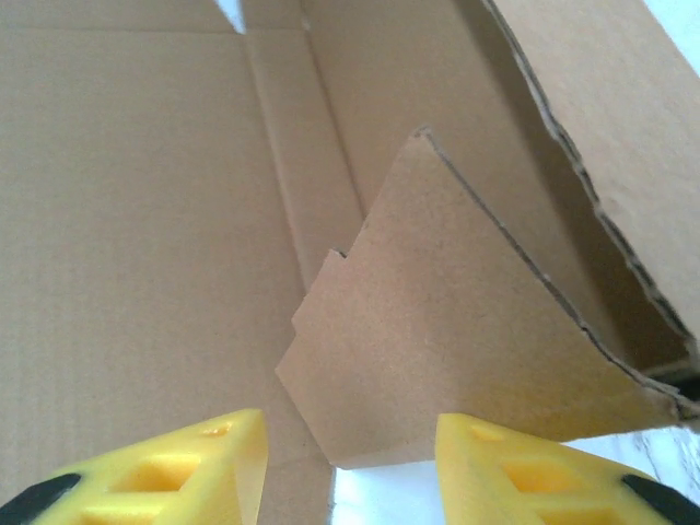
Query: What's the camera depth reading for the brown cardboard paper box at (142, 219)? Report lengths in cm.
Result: 21.9 centimeters
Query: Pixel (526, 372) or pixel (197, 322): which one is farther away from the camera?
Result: pixel (197, 322)
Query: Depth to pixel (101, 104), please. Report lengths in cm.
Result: 24.2 centimeters
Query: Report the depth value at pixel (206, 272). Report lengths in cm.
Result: 21.5 centimeters
